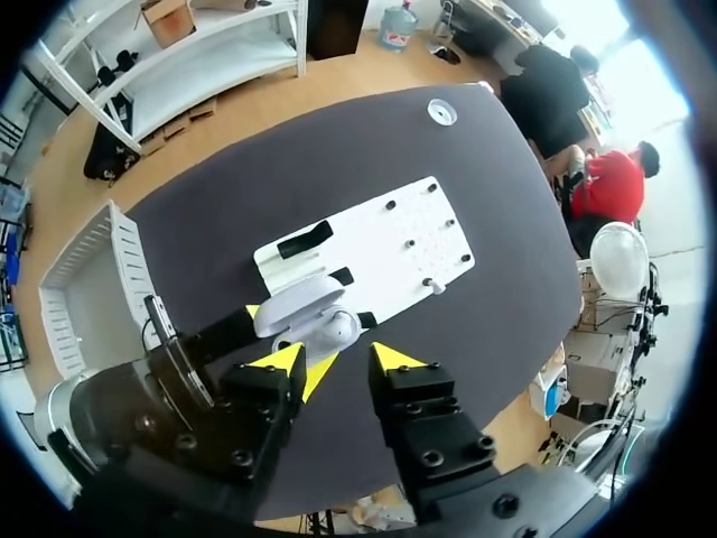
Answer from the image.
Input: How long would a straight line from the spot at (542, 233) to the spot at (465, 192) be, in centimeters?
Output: 24.2 cm
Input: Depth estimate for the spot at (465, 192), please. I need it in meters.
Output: 0.359 m
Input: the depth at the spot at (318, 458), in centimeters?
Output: 28.1 cm
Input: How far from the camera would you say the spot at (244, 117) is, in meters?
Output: 1.066 m
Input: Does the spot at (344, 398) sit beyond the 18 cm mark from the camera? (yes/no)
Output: Yes
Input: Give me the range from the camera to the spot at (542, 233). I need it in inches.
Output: 15.3 in
